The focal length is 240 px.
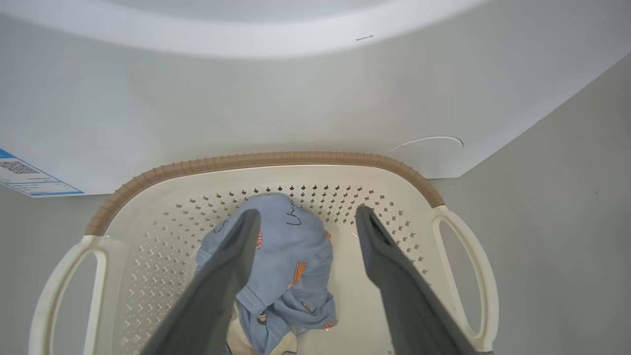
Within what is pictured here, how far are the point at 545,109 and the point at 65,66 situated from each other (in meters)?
0.374

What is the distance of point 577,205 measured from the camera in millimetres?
384

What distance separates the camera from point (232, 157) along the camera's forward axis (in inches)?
8.23

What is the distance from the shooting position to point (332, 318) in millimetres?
258

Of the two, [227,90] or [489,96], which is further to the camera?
[489,96]

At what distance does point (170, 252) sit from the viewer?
22.9cm

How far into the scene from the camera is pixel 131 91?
14.8 centimetres

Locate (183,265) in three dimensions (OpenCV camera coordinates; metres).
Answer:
(-0.132, 0.092, 0.241)

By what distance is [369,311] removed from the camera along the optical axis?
280 mm

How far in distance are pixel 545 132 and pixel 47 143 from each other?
2.359 feet

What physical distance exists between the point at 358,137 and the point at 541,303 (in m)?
0.338

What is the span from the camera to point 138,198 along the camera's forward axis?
186 mm

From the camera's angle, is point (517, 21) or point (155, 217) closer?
point (517, 21)

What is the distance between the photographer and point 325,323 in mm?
254

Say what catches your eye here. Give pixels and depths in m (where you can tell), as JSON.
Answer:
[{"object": "clothes", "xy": [291, 256], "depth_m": 0.230}, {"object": "blue label", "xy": [25, 175]}]

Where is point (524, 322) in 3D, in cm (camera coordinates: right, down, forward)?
(26.7, 18.9, 29.2)

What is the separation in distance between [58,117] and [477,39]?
0.920 feet

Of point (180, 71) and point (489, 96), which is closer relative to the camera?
point (180, 71)
